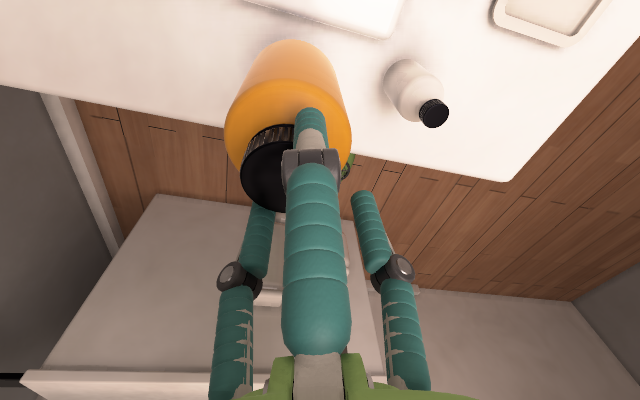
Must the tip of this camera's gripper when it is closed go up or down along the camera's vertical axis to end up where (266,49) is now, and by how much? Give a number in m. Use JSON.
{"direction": "up", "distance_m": 0.104}

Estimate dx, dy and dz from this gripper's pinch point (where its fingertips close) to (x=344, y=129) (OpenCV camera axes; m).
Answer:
(0.017, -0.034, 0.008)

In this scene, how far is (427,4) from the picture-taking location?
12.60 inches

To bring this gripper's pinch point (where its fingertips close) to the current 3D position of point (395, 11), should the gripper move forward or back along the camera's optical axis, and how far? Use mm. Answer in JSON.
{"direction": "forward", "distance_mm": 170}

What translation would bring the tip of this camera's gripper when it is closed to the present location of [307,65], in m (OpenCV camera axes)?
(-0.004, -0.073, 0.018)

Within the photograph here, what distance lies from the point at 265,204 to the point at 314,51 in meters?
0.120

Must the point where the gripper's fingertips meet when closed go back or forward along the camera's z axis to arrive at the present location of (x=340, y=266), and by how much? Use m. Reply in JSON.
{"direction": "back", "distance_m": 0.079}

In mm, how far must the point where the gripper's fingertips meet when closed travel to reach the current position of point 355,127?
317

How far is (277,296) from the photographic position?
3.920 feet

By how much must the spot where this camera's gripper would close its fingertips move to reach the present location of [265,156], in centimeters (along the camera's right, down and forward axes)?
(-2.1, -1.5, -1.7)

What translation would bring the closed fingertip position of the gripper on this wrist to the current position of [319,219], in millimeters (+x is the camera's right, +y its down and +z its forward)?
(3, 9, -75)

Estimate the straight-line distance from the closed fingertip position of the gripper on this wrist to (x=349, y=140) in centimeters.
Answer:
3.8

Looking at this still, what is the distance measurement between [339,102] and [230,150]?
66mm

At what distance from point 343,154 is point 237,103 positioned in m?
0.063

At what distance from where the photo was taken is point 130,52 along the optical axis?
13.28 inches

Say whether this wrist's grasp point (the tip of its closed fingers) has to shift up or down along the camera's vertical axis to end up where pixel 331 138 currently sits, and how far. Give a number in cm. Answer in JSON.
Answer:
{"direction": "up", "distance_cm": 2.8}

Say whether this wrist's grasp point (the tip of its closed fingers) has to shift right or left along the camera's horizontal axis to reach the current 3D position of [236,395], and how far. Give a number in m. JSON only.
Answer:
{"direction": "left", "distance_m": 0.022}

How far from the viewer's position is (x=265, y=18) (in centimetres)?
32.1

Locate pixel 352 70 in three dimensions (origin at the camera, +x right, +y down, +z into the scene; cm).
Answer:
(4.6, -18.3, 36.5)

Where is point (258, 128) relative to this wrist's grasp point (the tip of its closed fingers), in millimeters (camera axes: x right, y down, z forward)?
(-27, -31, -3)
